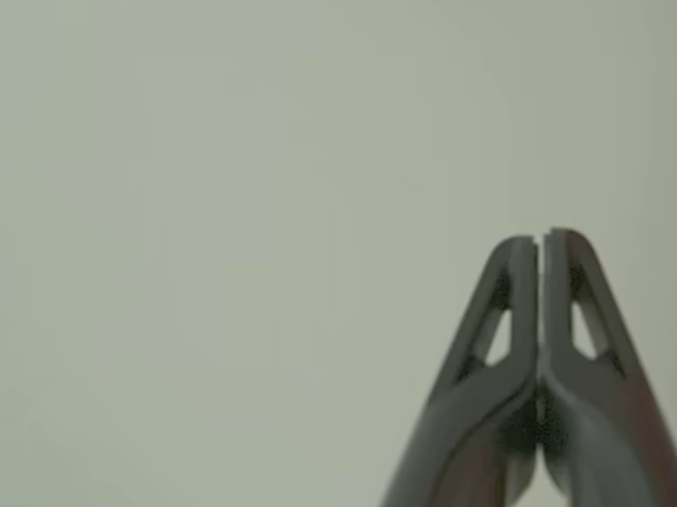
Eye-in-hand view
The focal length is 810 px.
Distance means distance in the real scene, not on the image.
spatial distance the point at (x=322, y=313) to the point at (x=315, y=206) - 0.130 m.
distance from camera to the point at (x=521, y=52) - 0.708 m.
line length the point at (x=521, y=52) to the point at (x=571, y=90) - 0.059 m.
